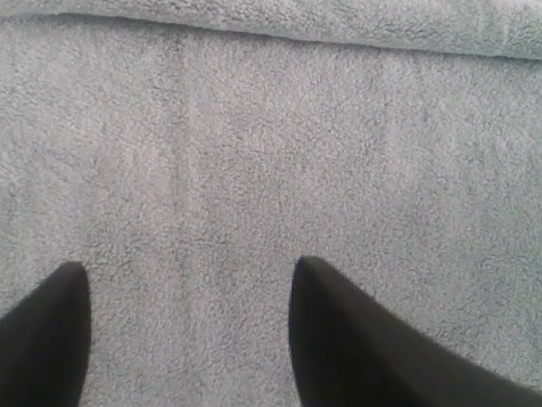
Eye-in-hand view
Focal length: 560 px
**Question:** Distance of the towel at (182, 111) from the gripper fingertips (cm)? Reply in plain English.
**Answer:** The Euclidean distance from the gripper fingertips to the towel at (182, 111) is 13.2 cm.

